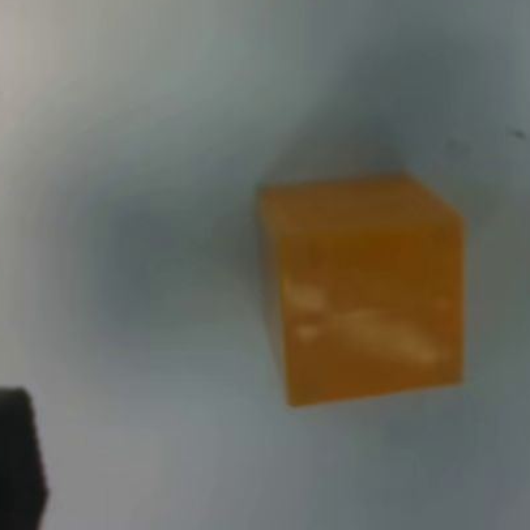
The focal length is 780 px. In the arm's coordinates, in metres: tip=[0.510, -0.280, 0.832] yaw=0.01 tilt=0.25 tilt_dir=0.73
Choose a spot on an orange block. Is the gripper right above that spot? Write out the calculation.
Orange block: pixel (364, 255)
Spot straight below the gripper: (296, 324)
Error right in the image ≈ 0.014 m
Error up in the image ≈ 0.014 m
Image right, in the arm's axes = (cos(yaw), sin(yaw)) = (cos(0.01), sin(0.01)) = (1.000, 0.010)
Image up, in the arm's axes = (-sin(yaw), cos(yaw)) = (-0.010, 1.000)
Move = error right * image right + error up * image up = 0.014 * (1.000, 0.010) + 0.014 * (-0.010, 1.000) = (0.014, 0.014) m
Target = tip + move = (0.510, -0.280) + (0.014, 0.014) = (0.524, -0.266) m
Distance to move = sqrt(0.014^2 + 0.014^2) = 0.01980 m
Lined up (within 0.02 m)? 0.01980 < 0.02, so yes
